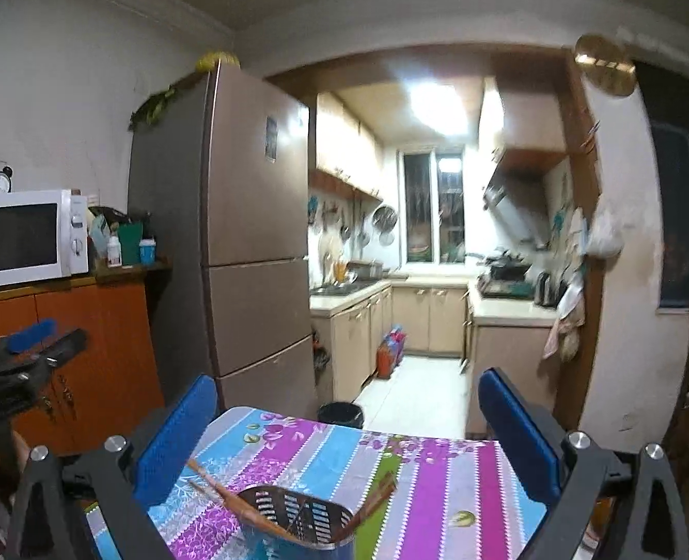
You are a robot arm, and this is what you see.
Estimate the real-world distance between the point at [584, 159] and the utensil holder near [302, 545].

160 cm

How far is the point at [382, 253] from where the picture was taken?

356 cm

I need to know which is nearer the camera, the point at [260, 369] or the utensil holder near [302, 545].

the utensil holder near [302, 545]

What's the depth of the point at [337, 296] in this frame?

224 cm

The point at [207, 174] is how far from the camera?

85 cm

